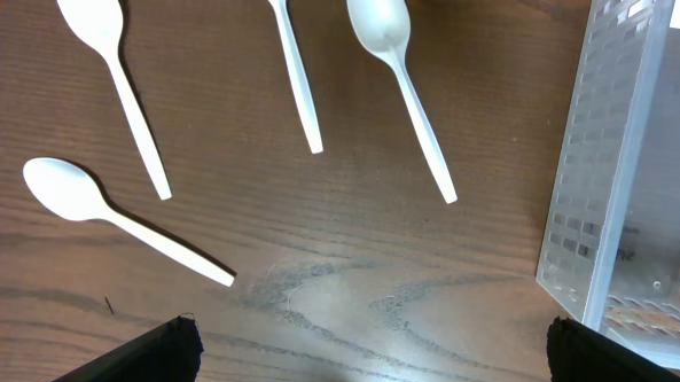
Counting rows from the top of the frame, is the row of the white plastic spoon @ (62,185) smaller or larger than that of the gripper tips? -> Smaller.
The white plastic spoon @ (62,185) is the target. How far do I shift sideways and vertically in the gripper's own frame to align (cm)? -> Left by 22.0 cm, down by 3.0 cm.
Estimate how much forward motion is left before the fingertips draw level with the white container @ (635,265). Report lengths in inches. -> Roughly 6.1 in.
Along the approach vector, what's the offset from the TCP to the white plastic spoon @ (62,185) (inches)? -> Roughly 6.8 in.
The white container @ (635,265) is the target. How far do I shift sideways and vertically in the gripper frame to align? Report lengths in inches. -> Right by 7.7 in, down by 3.4 in.
